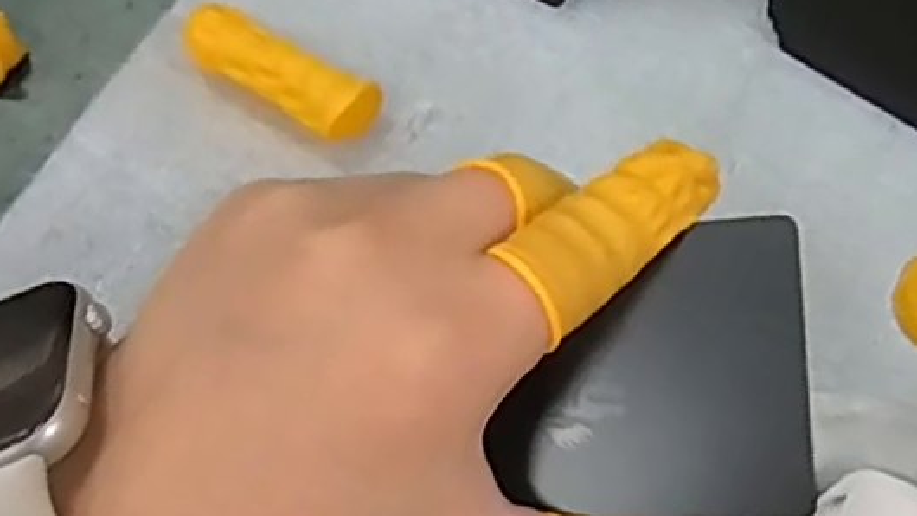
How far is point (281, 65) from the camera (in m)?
0.252
